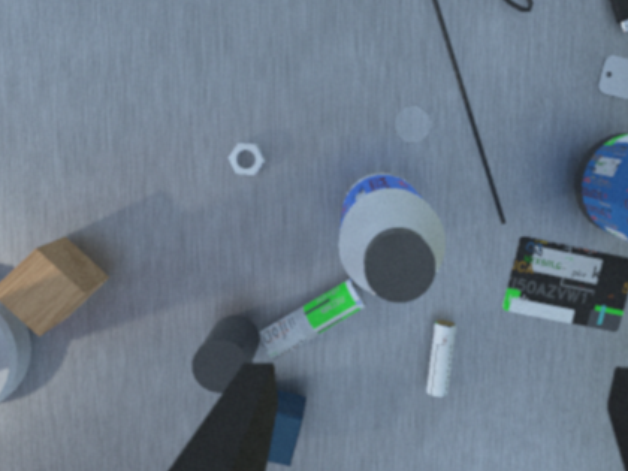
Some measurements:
### Please say if the cylinder is on the left or right of the tool.
Left, that's it.

### How far laterally do the gripper fingers have to travel to be aligned with the nut?
Roughly 113 millimetres to the left.

### Where along the depth axis is the nut, counting from the camera?
Approximately 394 millimetres.

### Estimate how far the battery at (x=311, y=319) sits to the left or right of the gripper tips.
68 millimetres to the left, approximately.

### From the wrist camera view, how far is the bottle at (x=395, y=248) from the fingertips?
Estimated at 119 millimetres.

### sideways and vertical correction to aim the gripper at the surface at (x=204, y=26)?
That's 135 millimetres to the left and 23 millimetres up.

